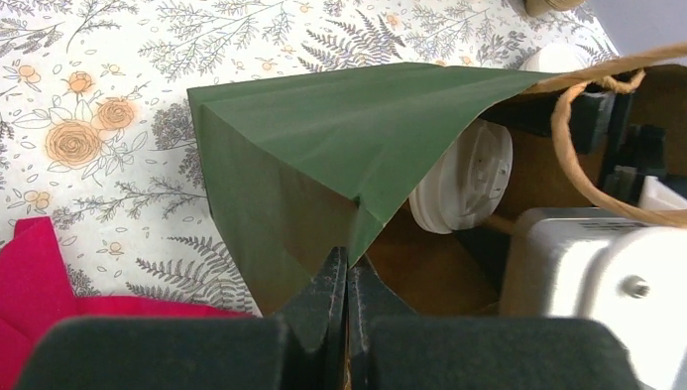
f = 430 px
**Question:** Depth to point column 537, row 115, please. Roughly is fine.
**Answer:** Roughly 19cm

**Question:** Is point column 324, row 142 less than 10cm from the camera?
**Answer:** No

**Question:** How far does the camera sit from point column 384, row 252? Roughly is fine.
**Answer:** Roughly 29cm

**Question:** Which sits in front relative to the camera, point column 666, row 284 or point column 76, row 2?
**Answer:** Point column 666, row 284

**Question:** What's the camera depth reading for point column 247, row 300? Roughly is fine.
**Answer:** Roughly 36cm

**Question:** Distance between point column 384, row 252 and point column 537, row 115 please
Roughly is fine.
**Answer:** Roughly 14cm

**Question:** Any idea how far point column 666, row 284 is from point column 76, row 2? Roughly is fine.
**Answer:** Roughly 47cm

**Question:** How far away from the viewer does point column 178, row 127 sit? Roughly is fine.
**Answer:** Roughly 38cm

